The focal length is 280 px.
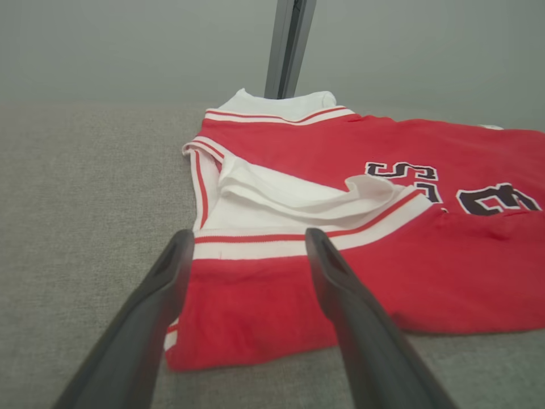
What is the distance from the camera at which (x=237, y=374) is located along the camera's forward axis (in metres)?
0.124

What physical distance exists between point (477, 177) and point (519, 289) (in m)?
0.117

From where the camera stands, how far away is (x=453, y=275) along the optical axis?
173 millimetres

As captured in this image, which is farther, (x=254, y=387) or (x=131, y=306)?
(x=254, y=387)

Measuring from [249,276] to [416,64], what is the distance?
700 mm

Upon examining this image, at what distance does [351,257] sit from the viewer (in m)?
0.170

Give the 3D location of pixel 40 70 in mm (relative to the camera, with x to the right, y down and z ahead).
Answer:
(-447, -259, 499)

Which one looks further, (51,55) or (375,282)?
(51,55)

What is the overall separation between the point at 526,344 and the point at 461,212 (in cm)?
9.3

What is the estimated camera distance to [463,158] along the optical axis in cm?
27.3

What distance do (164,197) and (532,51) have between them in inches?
35.62

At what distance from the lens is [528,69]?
27.36 inches

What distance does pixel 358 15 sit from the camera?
0.561 metres

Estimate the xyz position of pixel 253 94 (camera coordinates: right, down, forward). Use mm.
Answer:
(-42, -247, 625)

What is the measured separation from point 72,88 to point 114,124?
398 millimetres

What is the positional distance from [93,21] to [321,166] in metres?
0.516

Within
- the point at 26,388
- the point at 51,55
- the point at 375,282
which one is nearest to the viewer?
the point at 26,388

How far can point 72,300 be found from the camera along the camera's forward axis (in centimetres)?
13.4

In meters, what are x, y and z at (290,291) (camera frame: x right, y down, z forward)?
(0.010, 0.048, 0.153)

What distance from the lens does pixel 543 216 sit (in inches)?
8.39

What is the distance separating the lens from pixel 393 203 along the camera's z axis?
192 millimetres

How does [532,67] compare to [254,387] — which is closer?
[254,387]

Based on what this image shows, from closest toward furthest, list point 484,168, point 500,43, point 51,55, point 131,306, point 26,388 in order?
point 131,306
point 26,388
point 484,168
point 51,55
point 500,43
